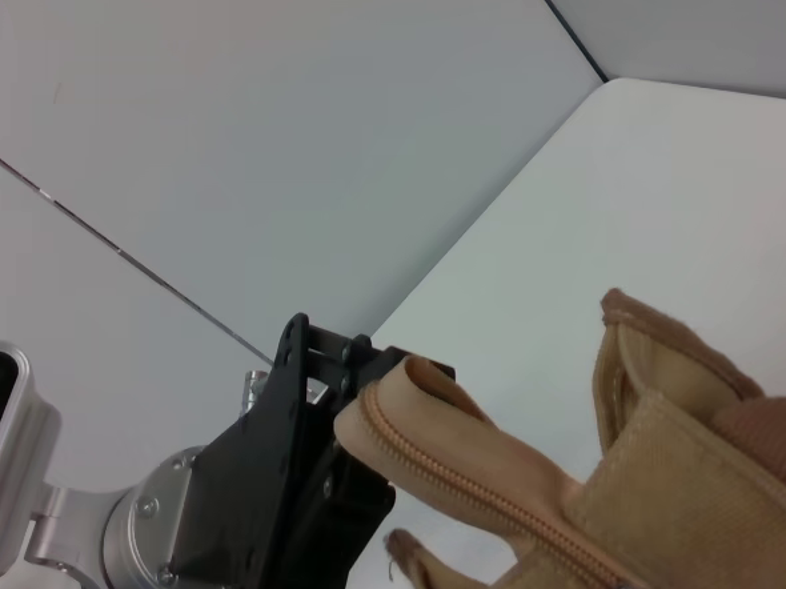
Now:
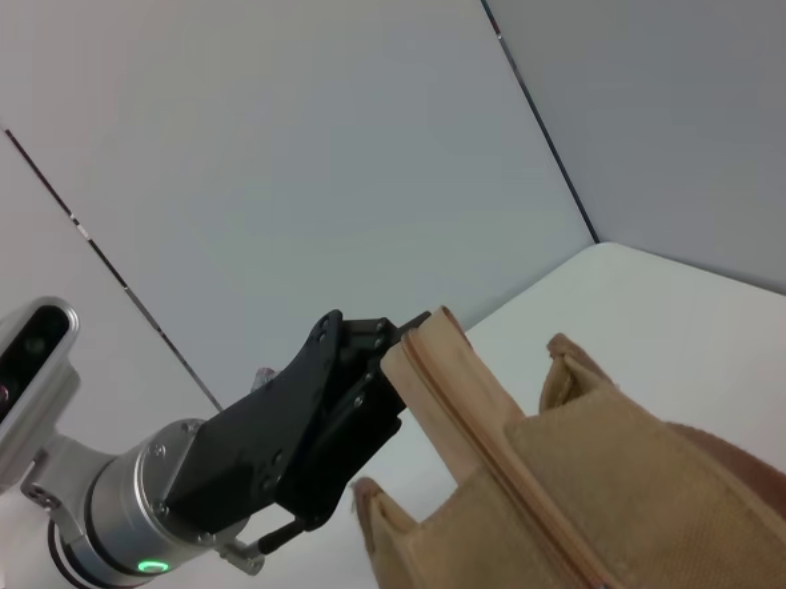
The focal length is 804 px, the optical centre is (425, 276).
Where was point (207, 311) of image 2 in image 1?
[211, 258]
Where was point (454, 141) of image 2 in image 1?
[428, 10]
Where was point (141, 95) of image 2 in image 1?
[73, 44]
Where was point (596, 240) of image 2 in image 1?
[603, 78]
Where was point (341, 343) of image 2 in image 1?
moved
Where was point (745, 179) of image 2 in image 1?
out of view
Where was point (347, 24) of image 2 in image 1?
out of view
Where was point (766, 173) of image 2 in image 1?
out of view
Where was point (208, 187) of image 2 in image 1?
[175, 127]
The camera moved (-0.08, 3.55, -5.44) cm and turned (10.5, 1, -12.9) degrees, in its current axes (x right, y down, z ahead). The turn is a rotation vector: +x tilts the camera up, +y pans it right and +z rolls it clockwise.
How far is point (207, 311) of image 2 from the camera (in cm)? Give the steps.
Same point in image 1: (211, 258)
Lens distortion: small
Corrected for the turn = (211, 258) rotated by (-10.5, -1, 12.9) degrees = (187, 356)
Disparity in y = 356 − 311 = 45 px
Pixels from centre = 356 − 276 = 80 px
Depth = (focal length × move down − pixels from centre × move ahead) / disparity = (804 × 3.55 − 80 × (-5.44)) / 45 = (2854.2 − (-435.2)) / 45 = 3289.4 / 45 = 73.1 cm
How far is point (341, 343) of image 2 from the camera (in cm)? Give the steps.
Same point in image 1: it moved, so can't triangulate
Estimated depth ≈ 33.8 cm
